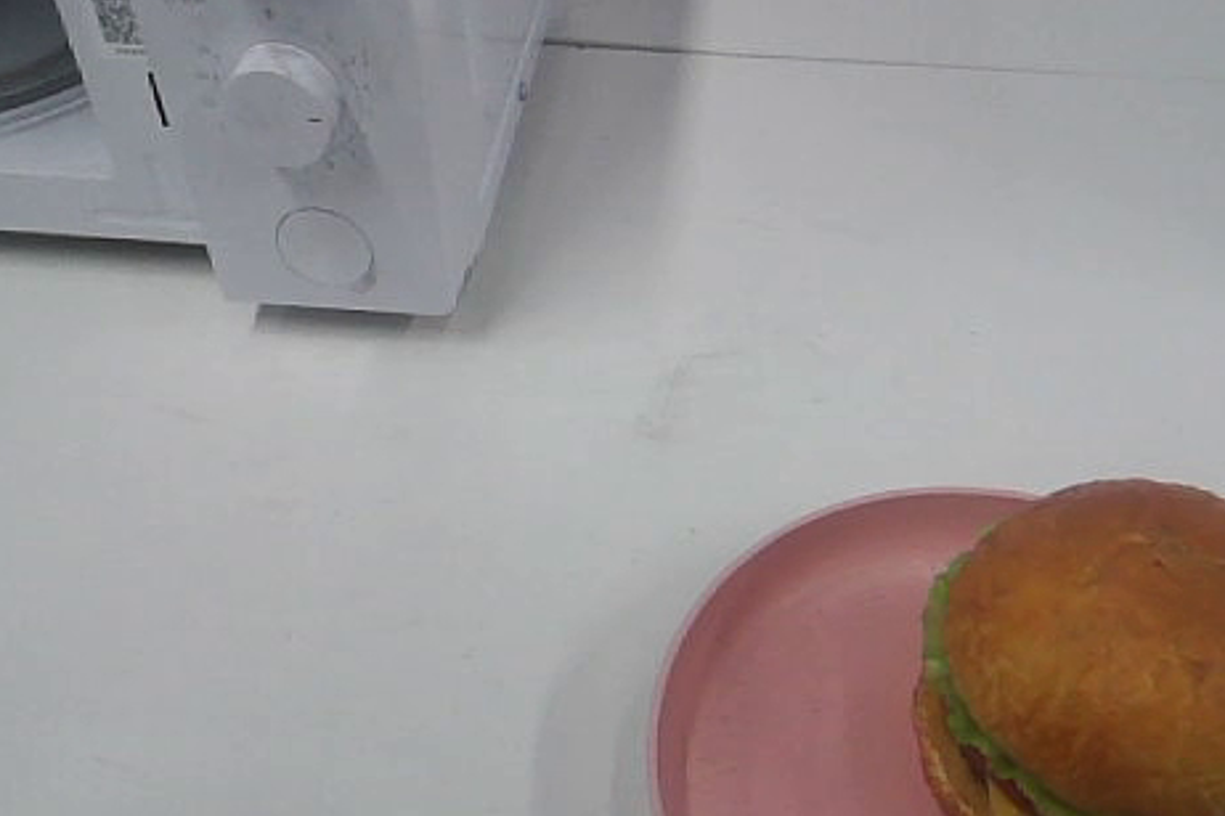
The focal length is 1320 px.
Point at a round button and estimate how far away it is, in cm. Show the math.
Position in the image: (279, 88)
Opposite edges: (255, 157), (307, 53)
Span in pixels = √((307 − 255)² + (157 − 53)²) = 116 px
Real span ≈ 3.9 cm
Distance from the camera = focal length × real span ÷ span in pixels = 1320 × 3.9 ÷ 116 = 44.4 cm
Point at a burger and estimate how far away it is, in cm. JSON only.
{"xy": [1138, 658], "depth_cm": 32.6}
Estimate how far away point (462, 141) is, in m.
0.51
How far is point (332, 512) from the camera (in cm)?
47.9
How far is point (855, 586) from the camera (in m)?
0.45
